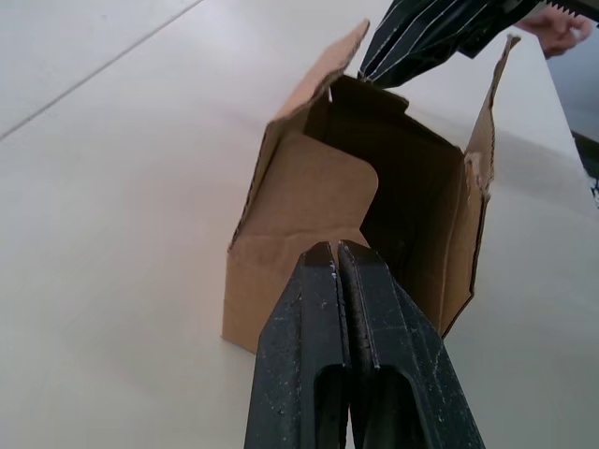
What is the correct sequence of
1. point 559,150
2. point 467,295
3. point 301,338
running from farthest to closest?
point 559,150
point 467,295
point 301,338

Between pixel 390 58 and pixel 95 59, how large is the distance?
23.0 cm

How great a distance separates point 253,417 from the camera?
0.174ft

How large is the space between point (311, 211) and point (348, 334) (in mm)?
51

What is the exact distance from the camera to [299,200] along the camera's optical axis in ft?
0.362

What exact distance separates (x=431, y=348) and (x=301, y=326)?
0.073ft

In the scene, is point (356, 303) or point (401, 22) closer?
point (356, 303)

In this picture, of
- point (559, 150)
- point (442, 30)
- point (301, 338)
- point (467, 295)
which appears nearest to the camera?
point (301, 338)

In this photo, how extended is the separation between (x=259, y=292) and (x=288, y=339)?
0.188 feet

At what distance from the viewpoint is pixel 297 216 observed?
11.0cm

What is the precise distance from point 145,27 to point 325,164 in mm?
286

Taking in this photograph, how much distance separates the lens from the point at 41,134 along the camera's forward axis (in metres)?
0.211

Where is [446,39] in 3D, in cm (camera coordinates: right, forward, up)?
(5.8, 14.4, 7.3)

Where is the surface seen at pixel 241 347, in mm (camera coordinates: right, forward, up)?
(-25, 154, -52)

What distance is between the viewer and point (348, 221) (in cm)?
10.9

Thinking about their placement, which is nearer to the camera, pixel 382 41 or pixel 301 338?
pixel 301 338

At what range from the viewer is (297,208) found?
11.0 cm

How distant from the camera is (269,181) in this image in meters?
0.112

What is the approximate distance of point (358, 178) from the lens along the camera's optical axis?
0.359ft

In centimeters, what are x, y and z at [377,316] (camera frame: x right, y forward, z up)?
(1.3, 6.3, -1.6)

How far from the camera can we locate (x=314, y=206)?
0.361 feet

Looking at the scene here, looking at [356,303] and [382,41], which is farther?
[382,41]
